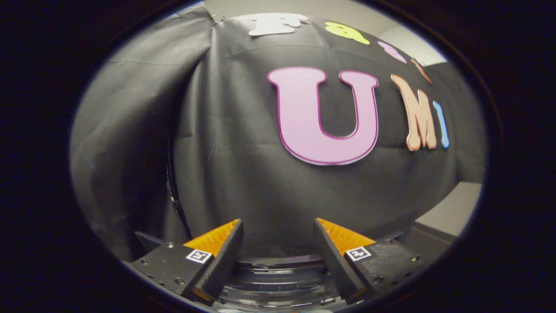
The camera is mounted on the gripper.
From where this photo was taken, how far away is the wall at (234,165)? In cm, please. approximately 33.5 centimetres
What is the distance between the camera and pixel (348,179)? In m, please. approximately 0.338 metres
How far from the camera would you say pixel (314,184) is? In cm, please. approximately 34.2 centimetres
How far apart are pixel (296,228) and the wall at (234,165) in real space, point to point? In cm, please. approximately 25.4 centimetres
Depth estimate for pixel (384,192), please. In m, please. approximately 0.338 metres
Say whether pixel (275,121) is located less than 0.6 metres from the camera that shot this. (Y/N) Y
